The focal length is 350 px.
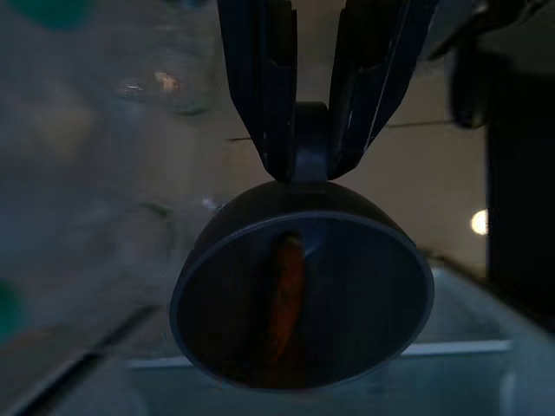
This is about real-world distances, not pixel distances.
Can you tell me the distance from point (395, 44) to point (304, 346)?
142 mm

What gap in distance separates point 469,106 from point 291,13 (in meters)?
0.70

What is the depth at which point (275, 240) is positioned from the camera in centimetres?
17.8

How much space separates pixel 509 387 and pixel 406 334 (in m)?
0.43

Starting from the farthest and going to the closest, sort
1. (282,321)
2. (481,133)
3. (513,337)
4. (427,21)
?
(481,133) → (513,337) → (282,321) → (427,21)

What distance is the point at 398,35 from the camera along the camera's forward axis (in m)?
0.07

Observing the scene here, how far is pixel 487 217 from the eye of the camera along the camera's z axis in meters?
0.69

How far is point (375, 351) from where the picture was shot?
0.14m

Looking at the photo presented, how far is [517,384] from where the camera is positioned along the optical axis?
413 mm

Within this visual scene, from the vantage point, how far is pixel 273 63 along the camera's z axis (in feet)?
0.22

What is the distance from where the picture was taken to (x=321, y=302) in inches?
7.09

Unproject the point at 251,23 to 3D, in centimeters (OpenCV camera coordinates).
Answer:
(-0.5, -3.5, 6.3)

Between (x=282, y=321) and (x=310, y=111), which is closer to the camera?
(x=310, y=111)

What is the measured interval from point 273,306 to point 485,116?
667 millimetres

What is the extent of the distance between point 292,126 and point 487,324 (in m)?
0.48

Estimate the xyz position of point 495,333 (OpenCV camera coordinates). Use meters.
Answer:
(0.272, 0.149, 0.425)

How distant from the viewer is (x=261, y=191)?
0.365 feet

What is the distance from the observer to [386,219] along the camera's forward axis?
3.92 inches

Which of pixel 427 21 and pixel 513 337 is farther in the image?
pixel 513 337

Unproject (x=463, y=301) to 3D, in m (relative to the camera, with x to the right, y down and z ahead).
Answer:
(0.268, 0.126, 0.493)

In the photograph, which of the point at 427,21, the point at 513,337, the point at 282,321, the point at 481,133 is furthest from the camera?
the point at 481,133

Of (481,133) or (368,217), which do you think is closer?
(368,217)

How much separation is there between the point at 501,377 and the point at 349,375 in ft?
1.34
